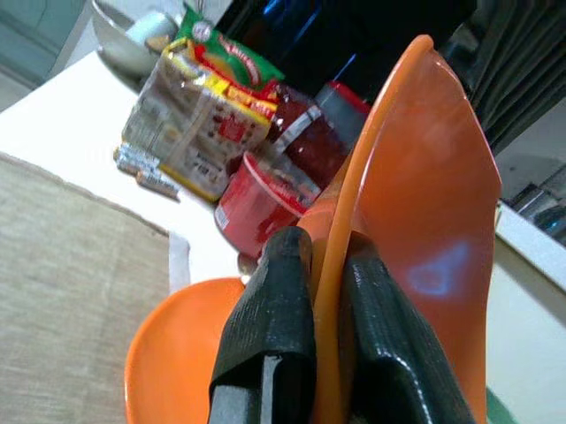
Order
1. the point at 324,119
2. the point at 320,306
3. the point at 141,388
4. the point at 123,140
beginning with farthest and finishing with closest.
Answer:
the point at 324,119 > the point at 123,140 > the point at 141,388 > the point at 320,306

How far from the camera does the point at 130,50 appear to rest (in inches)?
21.79

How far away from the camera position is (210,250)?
0.378 m

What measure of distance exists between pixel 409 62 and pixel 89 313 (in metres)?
0.225

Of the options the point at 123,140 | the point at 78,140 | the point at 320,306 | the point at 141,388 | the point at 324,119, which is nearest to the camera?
the point at 320,306

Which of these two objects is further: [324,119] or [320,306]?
[324,119]

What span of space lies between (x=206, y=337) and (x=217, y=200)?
0.750 ft

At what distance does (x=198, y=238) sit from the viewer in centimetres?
37.9

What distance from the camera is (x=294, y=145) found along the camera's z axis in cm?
48.6

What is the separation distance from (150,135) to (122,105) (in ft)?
0.395

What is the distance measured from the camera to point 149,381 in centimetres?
19.8

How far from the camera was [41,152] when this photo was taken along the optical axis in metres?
0.309

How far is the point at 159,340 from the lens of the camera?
22.5 centimetres

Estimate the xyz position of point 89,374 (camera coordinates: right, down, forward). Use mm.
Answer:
(-106, 88, 195)

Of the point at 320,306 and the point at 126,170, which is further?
the point at 126,170

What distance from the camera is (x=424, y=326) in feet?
0.204

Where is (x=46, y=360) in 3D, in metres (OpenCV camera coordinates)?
(-0.124, 0.077, 0.186)

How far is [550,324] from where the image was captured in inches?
17.05

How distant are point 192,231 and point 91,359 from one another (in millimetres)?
190

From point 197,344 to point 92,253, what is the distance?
10.1 cm

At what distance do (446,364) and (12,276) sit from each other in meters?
0.238

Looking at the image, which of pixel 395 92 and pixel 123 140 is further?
pixel 123 140

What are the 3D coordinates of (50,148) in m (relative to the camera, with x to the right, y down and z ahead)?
(-0.212, -0.059, 0.322)
